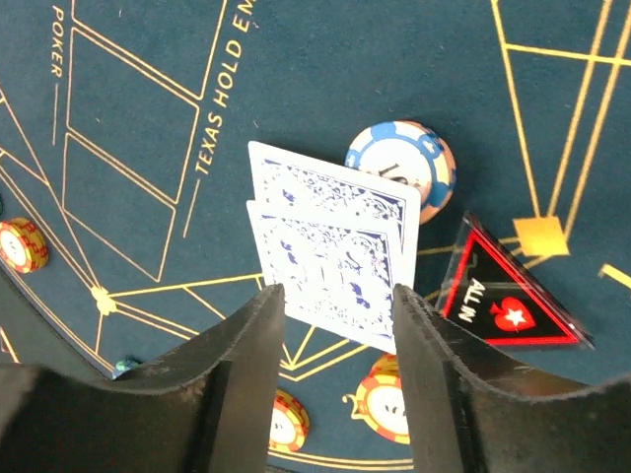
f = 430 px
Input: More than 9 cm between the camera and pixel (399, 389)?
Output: yes
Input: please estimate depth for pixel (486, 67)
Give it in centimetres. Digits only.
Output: 14.7
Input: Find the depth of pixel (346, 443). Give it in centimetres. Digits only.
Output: 25.3
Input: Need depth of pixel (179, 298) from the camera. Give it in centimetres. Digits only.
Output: 27.5
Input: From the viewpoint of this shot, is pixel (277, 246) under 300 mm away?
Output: yes
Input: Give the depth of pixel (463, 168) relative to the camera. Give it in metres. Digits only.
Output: 0.163
